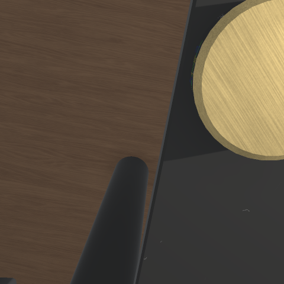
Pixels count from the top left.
The nearer to the camera, of the surface at (93,74) and the can located at (269,77), is the can located at (269,77).
The surface at (35,23) sits 773 mm from the camera.
The camera sees the surface at (114,15) at a depth of 757 mm.
